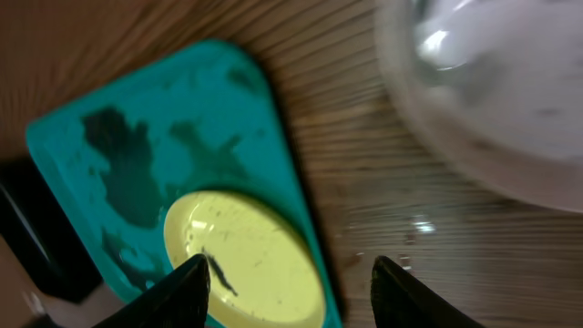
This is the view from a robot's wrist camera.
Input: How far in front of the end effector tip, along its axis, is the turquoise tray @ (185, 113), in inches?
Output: ~7.4 inches.
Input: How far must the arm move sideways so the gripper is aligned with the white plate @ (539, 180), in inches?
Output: 5.3 inches to the right.
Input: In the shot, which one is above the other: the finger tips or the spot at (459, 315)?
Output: The finger tips.
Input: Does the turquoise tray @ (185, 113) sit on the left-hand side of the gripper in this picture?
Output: Yes.
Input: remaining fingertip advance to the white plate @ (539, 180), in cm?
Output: ~6.9 centimeters.
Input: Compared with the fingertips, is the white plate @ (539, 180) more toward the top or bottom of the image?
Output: Top.
